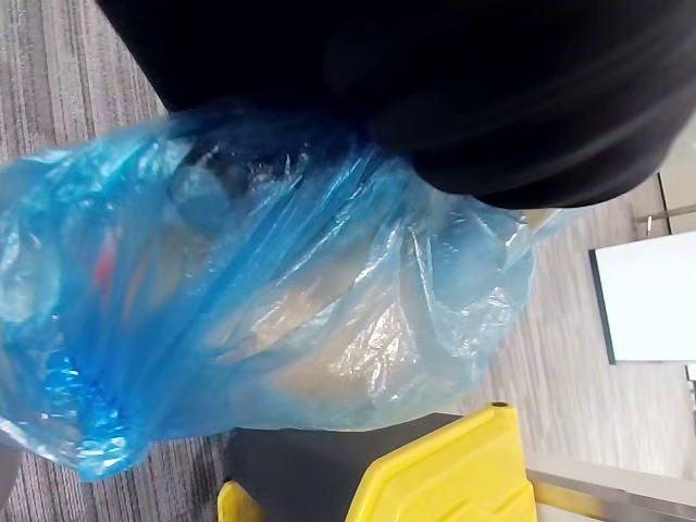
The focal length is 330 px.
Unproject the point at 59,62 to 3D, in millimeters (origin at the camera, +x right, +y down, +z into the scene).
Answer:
(-452, -319, 496)

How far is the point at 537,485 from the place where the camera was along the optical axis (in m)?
0.477

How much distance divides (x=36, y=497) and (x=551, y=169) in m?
0.667

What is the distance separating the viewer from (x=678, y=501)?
39.7 cm

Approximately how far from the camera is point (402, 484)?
322mm

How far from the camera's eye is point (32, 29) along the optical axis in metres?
0.475

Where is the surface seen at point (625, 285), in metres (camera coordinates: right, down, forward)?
(1.879, 0.094, 2.286)

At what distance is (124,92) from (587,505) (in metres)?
0.930

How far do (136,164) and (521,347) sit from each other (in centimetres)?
158.2

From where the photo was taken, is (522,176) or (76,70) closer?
(522,176)

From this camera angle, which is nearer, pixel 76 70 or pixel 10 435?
pixel 10 435

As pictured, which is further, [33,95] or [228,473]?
[228,473]

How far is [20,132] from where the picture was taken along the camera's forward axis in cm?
45.8

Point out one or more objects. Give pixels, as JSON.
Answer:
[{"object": "bag", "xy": [272, 305]}]

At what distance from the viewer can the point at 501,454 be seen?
0.413 meters

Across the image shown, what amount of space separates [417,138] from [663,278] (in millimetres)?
2875

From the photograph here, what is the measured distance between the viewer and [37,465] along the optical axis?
17.04 inches

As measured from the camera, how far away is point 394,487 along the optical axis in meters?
0.316
